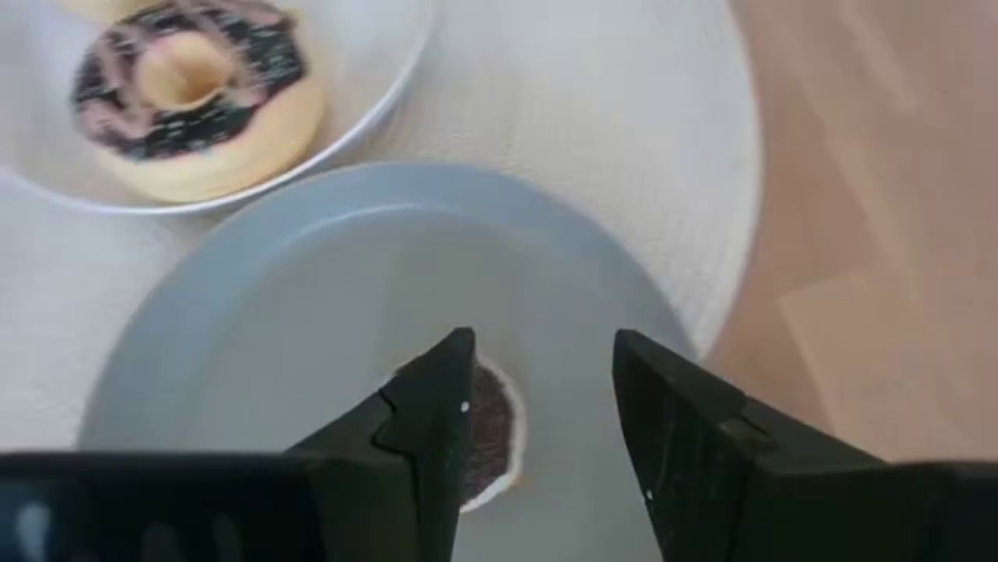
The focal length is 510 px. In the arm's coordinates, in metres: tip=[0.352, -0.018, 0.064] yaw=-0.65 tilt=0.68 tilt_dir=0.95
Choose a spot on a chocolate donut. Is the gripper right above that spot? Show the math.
Chocolate donut: at (184, 86)
Going straight down, the gripper lands at: (533, 394)
Error right in the picture ≈ -0.120 m
Error up in the picture ≈ 0.101 m
Picture right, in the arm's axes = (cos(yaw), sin(yaw)) = (cos(-0.65), sin(-0.65)) = (0.796, -0.605)
Picture up, in the arm's axes = (-sin(yaw), cos(yaw)) = (0.605, 0.796)
Move = error right * picture right + error up * picture up = -0.120 * (0.796, -0.605) + 0.101 * (0.605, 0.796) = (-0.034, 0.153) m
New position = tip + move = (0.352, -0.018) + (-0.034, 0.153) = (0.318, 0.135) m
Length of the move = sqrt((-0.034)^2 + 0.153^2) = 0.157 m
Lined up (within 0.02 m)? 0.157 >= 0.02, so no
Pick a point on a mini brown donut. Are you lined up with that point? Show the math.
Mini brown donut: at (491, 433)
Going straight down, the gripper lands at: (533, 394)
Error right in the picture ≈ -0.014 m
Error up in the picture ≈ -0.013 m
Picture right, in the arm's axes = (cos(yaw), sin(yaw)) = (cos(-0.65), sin(-0.65)) = (0.796, -0.605)
Picture up, in the arm's axes = (-sin(yaw), cos(yaw)) = (0.605, 0.796)
Move = error right * picture right + error up * picture up = -0.014 * (0.796, -0.605) + (-0.013) * (0.605, 0.796) = (-0.019, -0.002) m
New position = tip + move = (0.352, -0.018) + (-0.019, -0.002) = (0.333, -0.020) m
Length of the move = sqrt((-0.019)^2 + (-0.002)^2) = 0.019 m
Lined up (within 0.02 m)? 0.019 < 0.02, so yes
